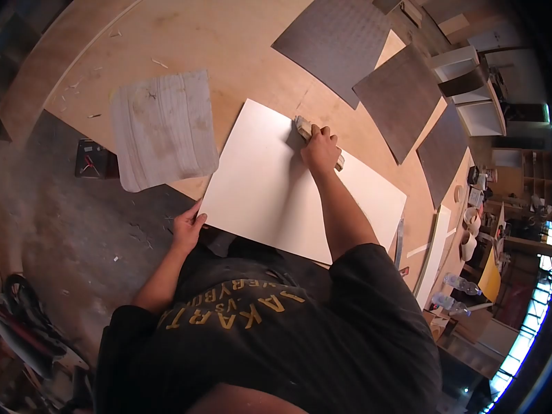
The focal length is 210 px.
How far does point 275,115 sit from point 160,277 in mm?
519

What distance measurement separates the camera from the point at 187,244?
1.618ft

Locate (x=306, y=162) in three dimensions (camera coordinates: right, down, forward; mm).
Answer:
(81, -114, 540)

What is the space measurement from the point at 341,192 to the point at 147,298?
1.555 ft

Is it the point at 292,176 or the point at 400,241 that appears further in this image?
the point at 400,241

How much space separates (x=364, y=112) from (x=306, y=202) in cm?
41.7

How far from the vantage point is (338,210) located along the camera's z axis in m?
0.422

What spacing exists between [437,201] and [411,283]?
462 millimetres

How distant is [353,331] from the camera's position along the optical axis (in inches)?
7.87

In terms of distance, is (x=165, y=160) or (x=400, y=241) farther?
(x=400, y=241)

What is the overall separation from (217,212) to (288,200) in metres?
0.203

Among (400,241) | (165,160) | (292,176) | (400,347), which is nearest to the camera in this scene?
(400,347)

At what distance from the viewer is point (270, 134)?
1.865ft

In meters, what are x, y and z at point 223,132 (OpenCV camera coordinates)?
(-0.140, -0.204, 0.540)

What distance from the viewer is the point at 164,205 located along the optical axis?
123.6cm

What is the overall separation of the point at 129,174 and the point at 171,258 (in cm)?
29.1

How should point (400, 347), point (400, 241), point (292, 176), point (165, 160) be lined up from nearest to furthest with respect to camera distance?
point (400, 347)
point (165, 160)
point (292, 176)
point (400, 241)

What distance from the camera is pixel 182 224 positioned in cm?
50.3

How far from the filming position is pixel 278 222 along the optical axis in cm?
61.3

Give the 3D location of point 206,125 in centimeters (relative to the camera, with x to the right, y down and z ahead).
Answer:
(-8.8, -10.5, 24.9)

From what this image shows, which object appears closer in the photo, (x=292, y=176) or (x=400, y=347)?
(x=400, y=347)

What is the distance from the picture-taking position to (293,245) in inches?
24.99

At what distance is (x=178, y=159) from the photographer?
24.3 cm
